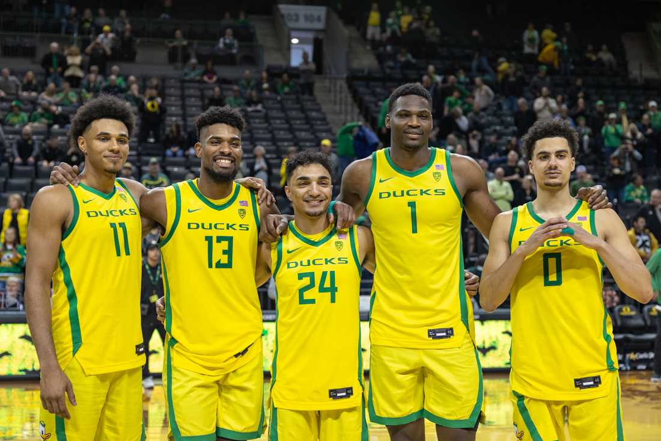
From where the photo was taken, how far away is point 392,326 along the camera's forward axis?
4305 millimetres

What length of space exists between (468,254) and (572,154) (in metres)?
7.60

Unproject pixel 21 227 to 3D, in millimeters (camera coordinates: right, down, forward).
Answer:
(-4103, 88, 10789)

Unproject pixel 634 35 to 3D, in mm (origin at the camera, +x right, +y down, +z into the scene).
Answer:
(9786, -5943, 26141)

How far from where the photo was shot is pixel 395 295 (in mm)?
4328

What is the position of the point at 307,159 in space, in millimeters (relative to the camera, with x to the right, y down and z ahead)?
(-124, -324, 4332)

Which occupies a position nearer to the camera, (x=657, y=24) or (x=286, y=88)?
(x=286, y=88)

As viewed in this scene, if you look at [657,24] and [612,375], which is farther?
[657,24]

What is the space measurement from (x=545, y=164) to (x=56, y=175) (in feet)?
8.10

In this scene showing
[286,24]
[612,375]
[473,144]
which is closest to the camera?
[612,375]

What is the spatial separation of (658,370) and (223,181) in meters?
7.21

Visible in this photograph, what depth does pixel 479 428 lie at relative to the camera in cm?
718

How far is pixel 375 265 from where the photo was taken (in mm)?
4430

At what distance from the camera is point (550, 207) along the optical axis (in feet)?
13.4

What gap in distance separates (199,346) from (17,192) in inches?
362

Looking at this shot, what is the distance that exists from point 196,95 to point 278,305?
13499mm

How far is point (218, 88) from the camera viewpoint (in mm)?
15508

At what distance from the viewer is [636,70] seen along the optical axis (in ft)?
79.9

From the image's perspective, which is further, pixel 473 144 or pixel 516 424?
pixel 473 144

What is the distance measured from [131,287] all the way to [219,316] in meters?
0.47

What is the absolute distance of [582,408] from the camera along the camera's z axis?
3.93 metres

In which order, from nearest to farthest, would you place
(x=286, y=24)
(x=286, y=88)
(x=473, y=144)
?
1. (x=473, y=144)
2. (x=286, y=88)
3. (x=286, y=24)

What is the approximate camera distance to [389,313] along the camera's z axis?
4.32 meters
